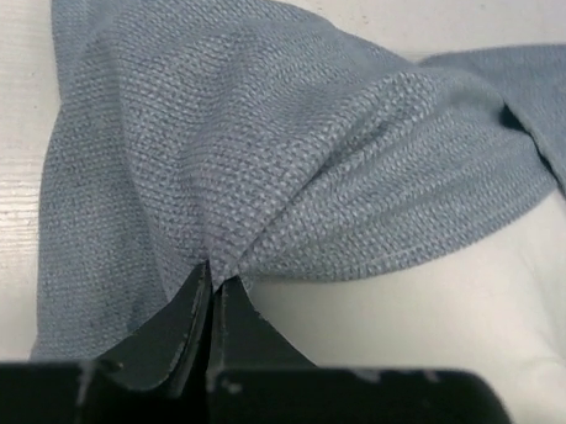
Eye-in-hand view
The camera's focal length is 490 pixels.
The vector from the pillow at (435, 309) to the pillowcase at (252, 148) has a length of 0.095 m.
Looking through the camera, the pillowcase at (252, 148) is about 0.154 m away.
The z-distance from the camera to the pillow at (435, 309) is 0.188 m.
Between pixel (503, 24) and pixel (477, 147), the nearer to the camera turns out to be pixel (477, 147).
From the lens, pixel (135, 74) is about 0.178 m away.
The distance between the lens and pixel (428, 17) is 0.389 m.
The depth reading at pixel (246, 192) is 0.148 m.
